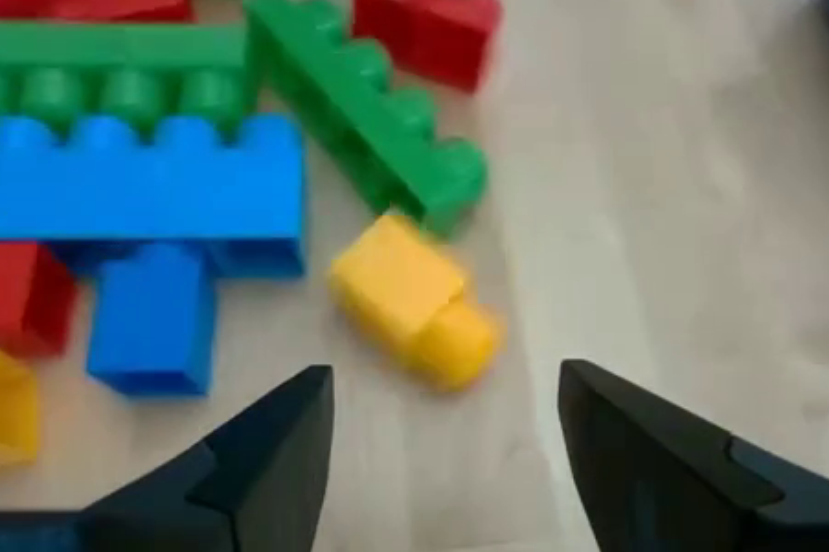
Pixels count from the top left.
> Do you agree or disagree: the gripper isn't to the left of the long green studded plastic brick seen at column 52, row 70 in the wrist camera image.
agree
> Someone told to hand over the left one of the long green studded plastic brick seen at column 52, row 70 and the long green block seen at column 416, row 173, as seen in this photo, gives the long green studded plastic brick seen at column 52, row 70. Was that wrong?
no
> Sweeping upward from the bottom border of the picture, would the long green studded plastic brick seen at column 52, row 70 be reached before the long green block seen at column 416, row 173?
no
